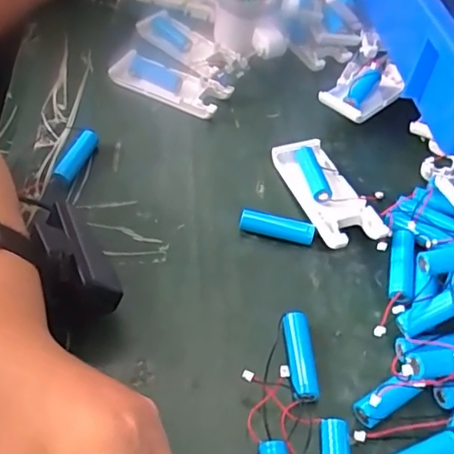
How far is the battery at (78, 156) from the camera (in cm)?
41.7
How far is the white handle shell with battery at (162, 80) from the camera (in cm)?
47.7
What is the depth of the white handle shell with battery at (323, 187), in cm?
38.7
